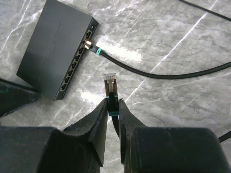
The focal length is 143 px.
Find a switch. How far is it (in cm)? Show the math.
Position in the image: (54, 54)
Edges: (36, 88), (74, 9)
Size in pixels = sqrt((74 - 36)**2 + (88 - 9)**2) = 88 px
Actual size ~ 15.7 cm
Depth = focal length * actual size / size in pixels = 143 * 15.7 / 88 = 25.5 cm
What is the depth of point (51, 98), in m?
0.251
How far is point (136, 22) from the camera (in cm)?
23.4
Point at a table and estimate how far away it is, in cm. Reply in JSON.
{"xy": [173, 39], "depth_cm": 21.9}
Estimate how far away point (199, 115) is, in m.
0.210
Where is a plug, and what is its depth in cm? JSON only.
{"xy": [110, 82], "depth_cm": 13.7}
